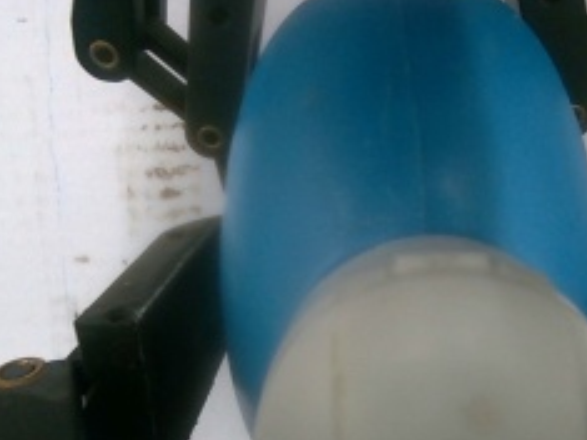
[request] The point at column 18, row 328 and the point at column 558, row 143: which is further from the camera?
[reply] the point at column 18, row 328
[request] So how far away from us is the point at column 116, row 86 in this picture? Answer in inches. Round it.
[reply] roughly 12 inches
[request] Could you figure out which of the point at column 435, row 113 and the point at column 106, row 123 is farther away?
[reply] the point at column 106, row 123
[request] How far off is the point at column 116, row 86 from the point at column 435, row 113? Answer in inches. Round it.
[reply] roughly 10 inches
